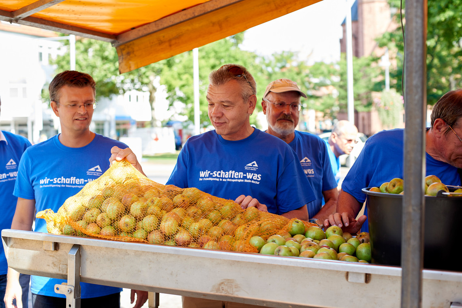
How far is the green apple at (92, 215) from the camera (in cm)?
231.8
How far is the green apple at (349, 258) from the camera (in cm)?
187.8
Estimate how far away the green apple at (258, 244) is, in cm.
199.3
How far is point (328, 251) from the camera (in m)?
1.904
